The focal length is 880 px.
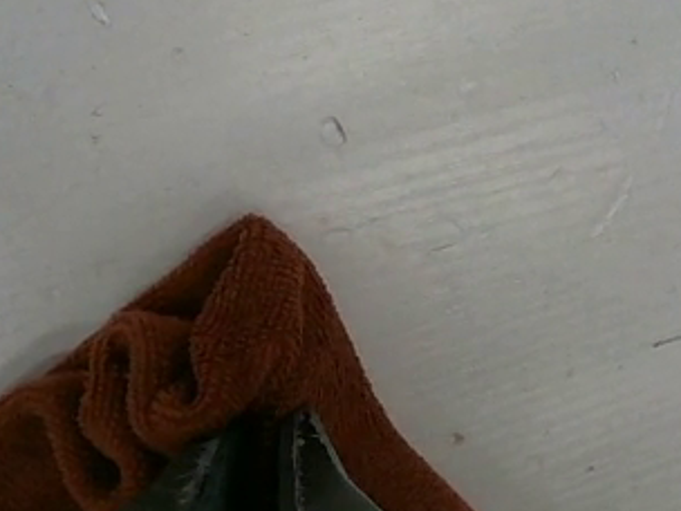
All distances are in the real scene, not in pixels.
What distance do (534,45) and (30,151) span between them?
85 mm

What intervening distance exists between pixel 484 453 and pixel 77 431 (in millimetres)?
80

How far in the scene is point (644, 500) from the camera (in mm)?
188

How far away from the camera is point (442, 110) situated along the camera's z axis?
149 millimetres

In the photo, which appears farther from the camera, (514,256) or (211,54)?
(514,256)

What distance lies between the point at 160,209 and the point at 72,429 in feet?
0.13

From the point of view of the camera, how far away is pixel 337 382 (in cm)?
15.3

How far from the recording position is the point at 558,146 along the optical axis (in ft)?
0.51

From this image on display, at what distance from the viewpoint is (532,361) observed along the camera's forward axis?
0.17m

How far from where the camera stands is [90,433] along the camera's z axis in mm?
141

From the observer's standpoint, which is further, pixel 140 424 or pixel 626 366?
pixel 626 366

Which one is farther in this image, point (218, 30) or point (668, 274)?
point (668, 274)

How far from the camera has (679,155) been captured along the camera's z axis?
163 millimetres

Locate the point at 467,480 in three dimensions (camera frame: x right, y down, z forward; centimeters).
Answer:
(2.5, 4.5, 17.5)

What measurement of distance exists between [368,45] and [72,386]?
0.242ft

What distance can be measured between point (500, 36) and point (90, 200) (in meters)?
0.07

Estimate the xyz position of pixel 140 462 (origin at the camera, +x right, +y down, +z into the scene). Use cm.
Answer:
(-3.3, 3.4, 14.2)

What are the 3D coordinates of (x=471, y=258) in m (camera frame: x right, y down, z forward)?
(0.024, 0.001, 0.160)

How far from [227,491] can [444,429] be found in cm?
7.6

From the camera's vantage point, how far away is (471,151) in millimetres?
153

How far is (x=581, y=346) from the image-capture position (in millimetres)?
171
